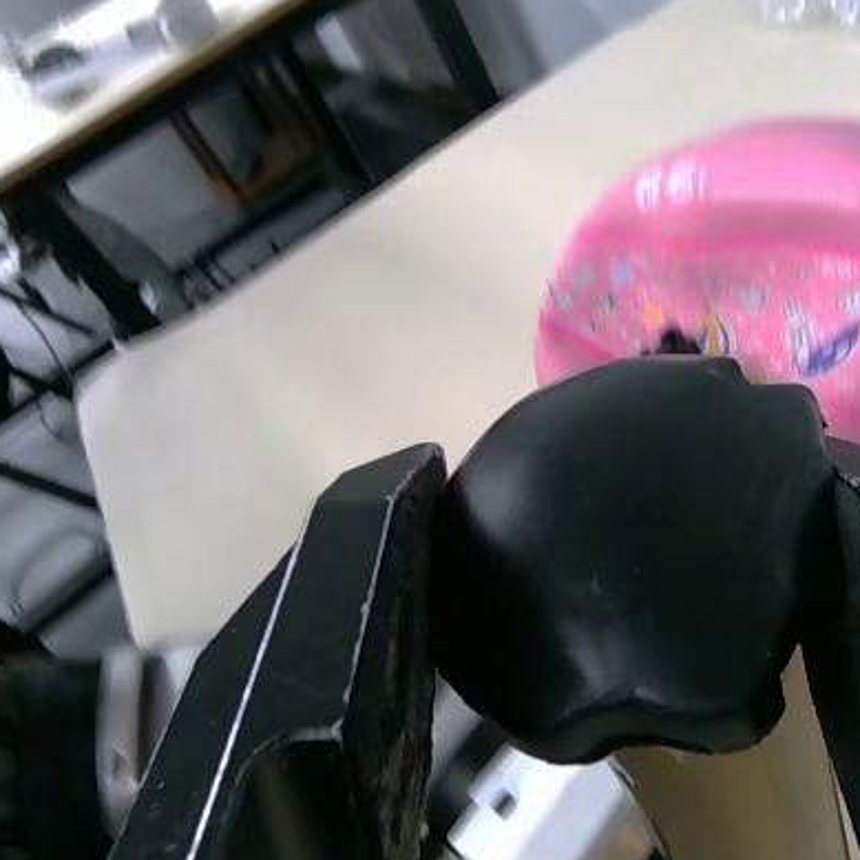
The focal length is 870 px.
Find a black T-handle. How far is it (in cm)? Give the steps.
Location: (628, 556)
Endpoints: (434, 560), (825, 560)
Span in the image = 825 - 434 = 391 px
True span ≈ 3.7 cm
Depth = focal length * true span / span in the image = 870 * 3.7 / 391 = 8.2 cm
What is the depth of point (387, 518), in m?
0.076
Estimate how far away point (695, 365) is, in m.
0.094
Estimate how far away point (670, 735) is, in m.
0.070
